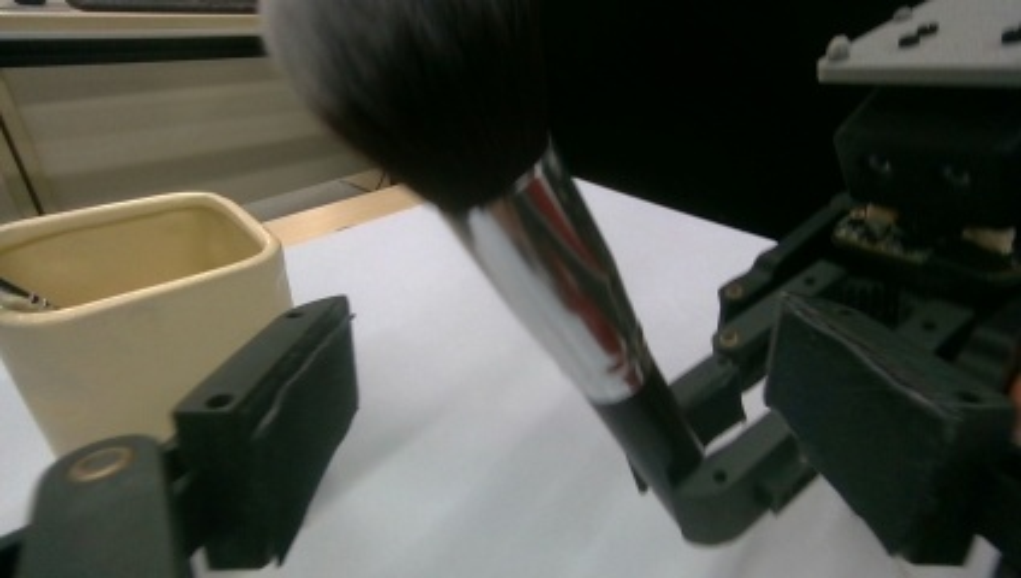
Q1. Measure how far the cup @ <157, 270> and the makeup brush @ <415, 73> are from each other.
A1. 21.7 centimeters

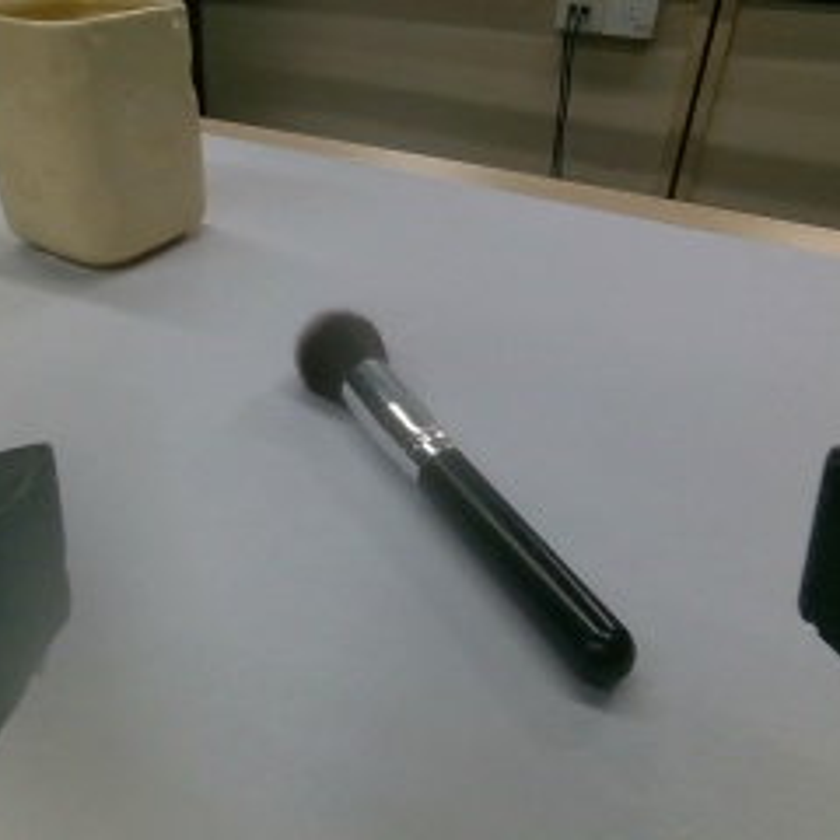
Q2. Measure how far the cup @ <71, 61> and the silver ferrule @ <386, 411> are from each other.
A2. 19.8 centimeters

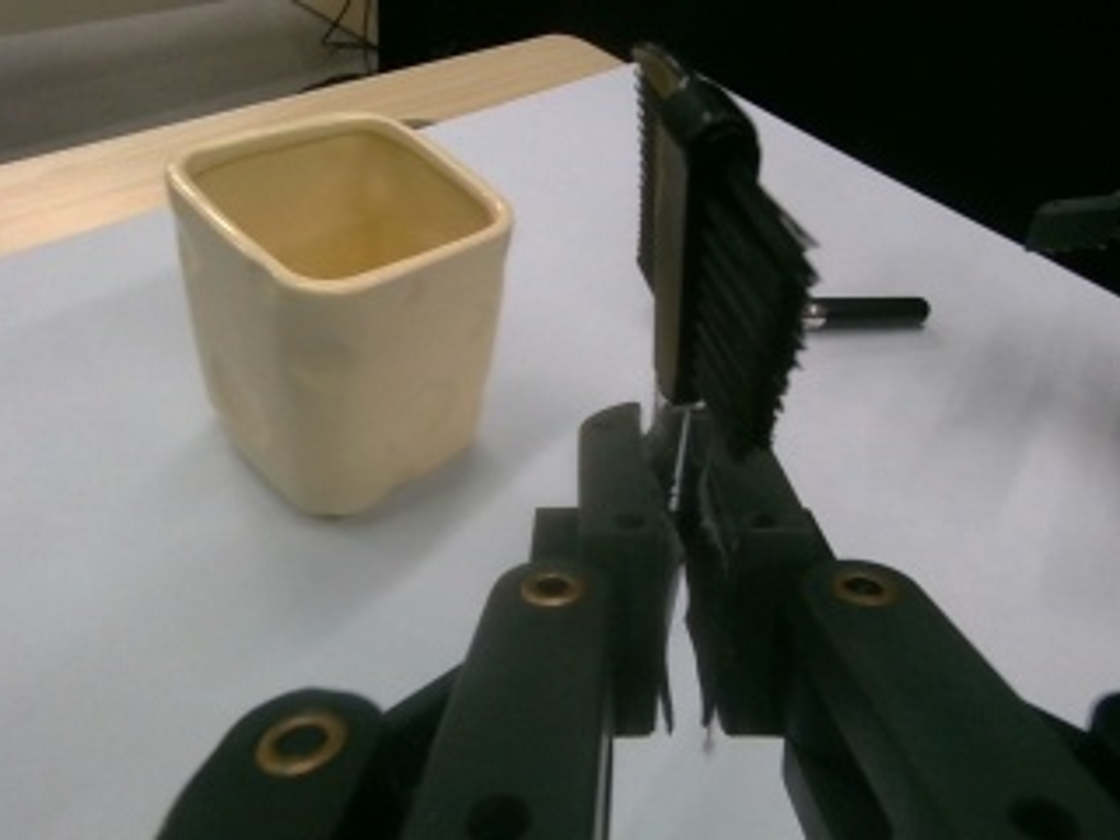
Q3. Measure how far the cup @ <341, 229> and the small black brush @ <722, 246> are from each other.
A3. 23.6 centimeters

